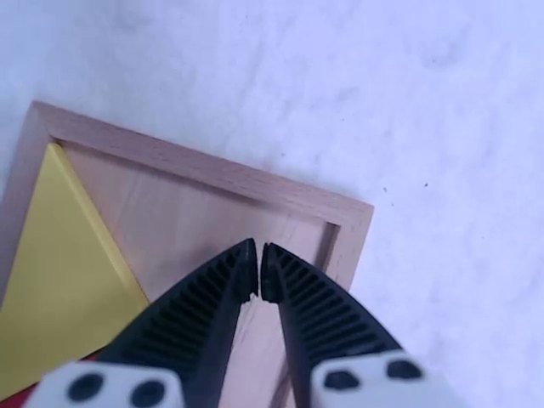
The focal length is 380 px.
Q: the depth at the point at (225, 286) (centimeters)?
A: Approximately 10.6 cm.
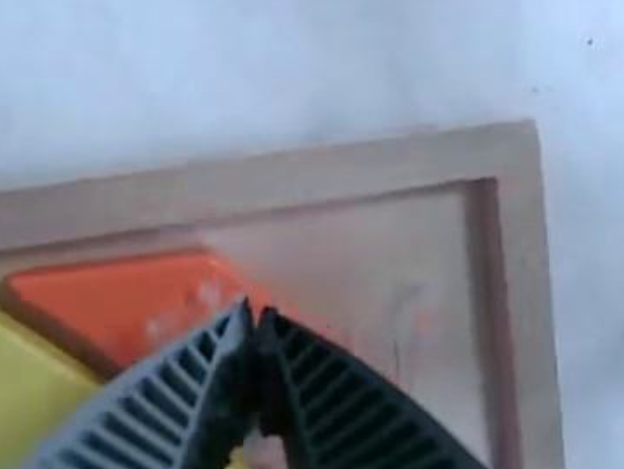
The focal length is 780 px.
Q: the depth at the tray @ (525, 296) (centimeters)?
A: Approximately 16.1 cm.
